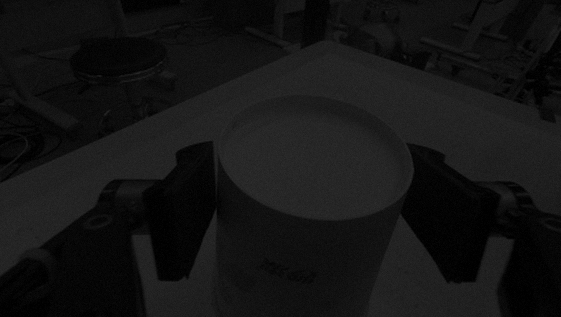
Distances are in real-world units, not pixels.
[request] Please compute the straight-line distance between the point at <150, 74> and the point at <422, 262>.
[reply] 99.1 cm
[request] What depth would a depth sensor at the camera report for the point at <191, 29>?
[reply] 231.7 cm
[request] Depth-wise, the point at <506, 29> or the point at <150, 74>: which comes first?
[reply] The point at <150, 74>
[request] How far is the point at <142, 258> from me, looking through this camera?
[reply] 23.6 cm
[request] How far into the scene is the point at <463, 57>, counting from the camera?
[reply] 225.7 cm
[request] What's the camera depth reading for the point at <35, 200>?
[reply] 27.1 cm
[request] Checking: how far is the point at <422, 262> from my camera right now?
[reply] 24.9 cm
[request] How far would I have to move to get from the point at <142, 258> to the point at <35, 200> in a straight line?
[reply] 13.1 cm
